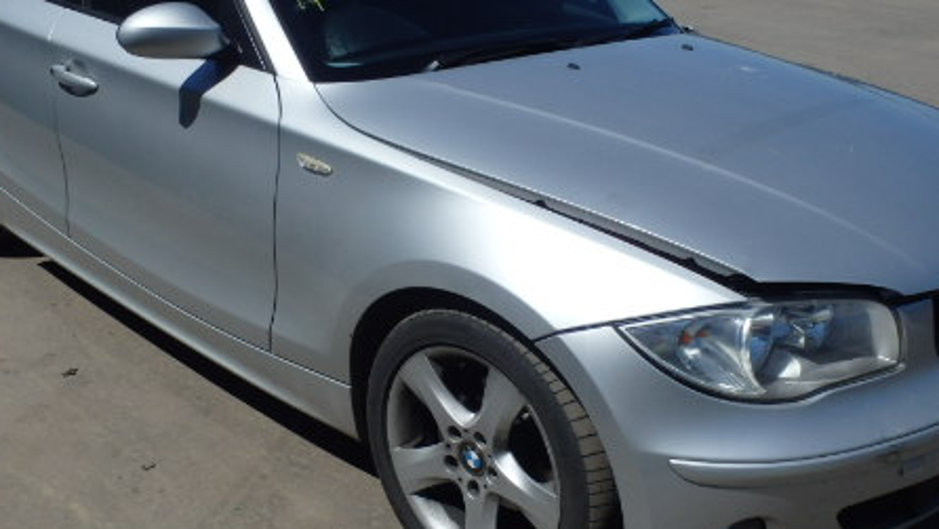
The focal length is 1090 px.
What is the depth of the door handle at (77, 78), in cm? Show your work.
Edge pixels: (51, 67), (96, 92)
Physical size ≈ 13.9 cm
Size in pixels = sqrt((96 - 51)^2 + (92 - 67)^2) = 51 px
Distance from the camera = focal length * physical size / size in pixels = 1090 * 13.9 / 51 = 297.1 cm
